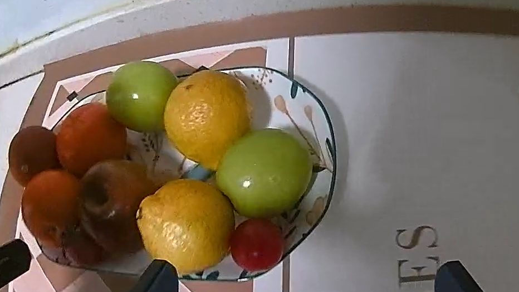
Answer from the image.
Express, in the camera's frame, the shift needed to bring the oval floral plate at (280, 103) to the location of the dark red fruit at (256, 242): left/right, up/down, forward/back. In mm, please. Left by 8 millimeters, down by 89 millimeters, back by 69 millimeters
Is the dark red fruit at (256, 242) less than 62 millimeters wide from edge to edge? Yes
